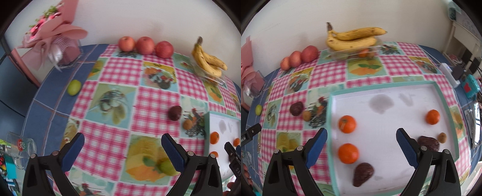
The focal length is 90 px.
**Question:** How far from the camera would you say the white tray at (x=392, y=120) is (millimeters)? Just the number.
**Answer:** 189

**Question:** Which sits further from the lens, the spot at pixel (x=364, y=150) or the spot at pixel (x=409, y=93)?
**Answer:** spot at pixel (x=409, y=93)

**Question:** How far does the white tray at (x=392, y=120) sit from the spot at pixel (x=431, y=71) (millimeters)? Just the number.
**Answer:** 248

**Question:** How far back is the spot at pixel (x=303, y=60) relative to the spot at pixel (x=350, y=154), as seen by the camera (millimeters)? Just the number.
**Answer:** 175

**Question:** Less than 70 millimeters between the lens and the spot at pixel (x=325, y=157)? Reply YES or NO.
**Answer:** NO

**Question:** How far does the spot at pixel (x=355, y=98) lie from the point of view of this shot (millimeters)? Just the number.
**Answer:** 220

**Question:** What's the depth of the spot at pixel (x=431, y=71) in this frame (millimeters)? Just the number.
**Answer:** 247

